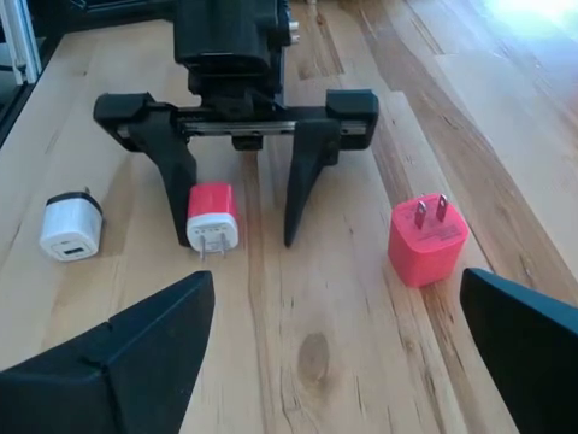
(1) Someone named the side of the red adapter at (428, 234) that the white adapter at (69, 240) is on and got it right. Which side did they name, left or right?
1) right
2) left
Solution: 2) left
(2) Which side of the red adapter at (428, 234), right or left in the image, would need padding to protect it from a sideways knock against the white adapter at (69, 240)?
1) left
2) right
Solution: 1) left
